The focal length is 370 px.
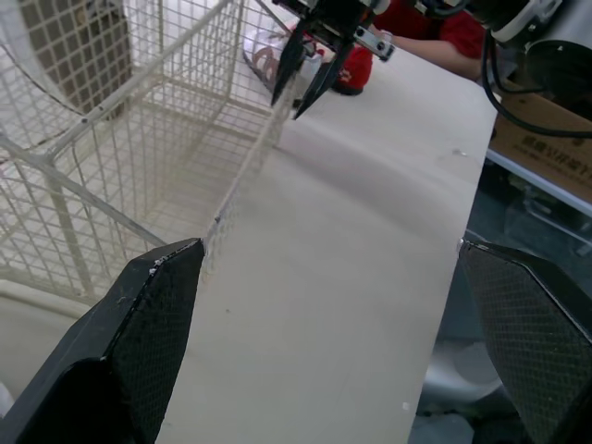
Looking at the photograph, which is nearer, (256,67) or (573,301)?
(573,301)

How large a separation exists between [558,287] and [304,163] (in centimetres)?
33.2

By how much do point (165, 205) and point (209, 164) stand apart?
6.7cm

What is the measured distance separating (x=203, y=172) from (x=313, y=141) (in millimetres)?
137

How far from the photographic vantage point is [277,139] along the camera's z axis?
0.398 metres

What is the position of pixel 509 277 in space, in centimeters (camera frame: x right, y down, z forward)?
(4.5, 1.2, 7.8)

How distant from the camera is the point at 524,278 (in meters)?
0.073

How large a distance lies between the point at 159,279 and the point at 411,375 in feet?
0.788

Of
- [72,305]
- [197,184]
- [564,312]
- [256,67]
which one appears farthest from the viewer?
[256,67]

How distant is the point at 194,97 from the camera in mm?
382

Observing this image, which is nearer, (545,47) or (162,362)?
(162,362)

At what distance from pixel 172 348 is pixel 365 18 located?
277 millimetres

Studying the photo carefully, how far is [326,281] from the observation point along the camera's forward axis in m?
0.297

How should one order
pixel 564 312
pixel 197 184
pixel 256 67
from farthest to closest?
pixel 256 67, pixel 197 184, pixel 564 312

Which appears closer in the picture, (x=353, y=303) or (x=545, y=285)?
(x=545, y=285)

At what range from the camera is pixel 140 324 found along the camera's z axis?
0.064 meters

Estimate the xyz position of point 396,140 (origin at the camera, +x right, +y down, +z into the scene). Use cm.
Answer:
(12.5, -10.3, 46.5)

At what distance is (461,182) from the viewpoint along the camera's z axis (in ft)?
1.442

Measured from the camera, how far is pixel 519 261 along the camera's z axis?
76mm

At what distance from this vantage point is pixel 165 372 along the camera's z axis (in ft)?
0.239

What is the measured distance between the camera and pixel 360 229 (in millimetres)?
346

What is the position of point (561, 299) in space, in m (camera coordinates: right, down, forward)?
(0.047, 0.014, 0.064)
